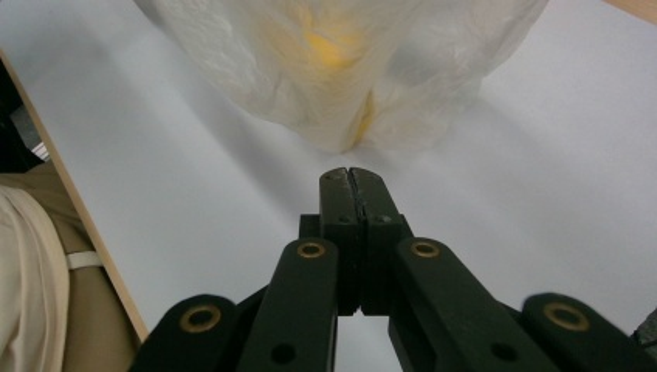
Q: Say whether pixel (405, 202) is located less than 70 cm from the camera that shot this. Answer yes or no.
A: Yes.
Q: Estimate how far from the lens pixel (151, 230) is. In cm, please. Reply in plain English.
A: The distance between the lens and pixel (151, 230) is 31.9 cm.
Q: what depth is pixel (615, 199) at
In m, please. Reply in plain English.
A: Pixel (615, 199) appears at a camera distance of 0.241 m.
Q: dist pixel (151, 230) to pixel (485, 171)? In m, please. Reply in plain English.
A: The real-world distance between pixel (151, 230) and pixel (485, 171) is approximately 0.303 m.
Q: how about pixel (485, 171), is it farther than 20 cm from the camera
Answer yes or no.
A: Yes.
